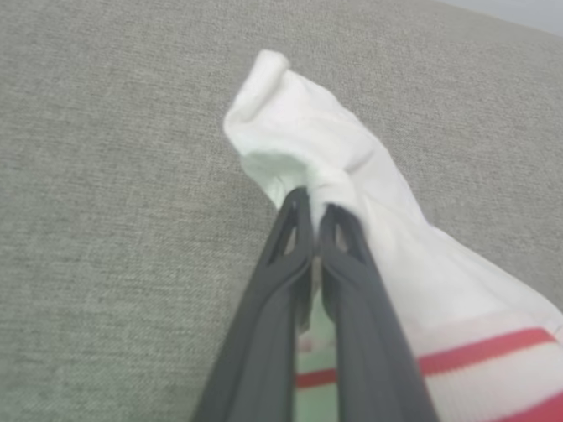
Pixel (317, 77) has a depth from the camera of 211 mm.
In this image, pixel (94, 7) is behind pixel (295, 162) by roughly 116 mm.
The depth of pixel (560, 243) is 174 mm.
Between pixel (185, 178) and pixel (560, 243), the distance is 166 mm.
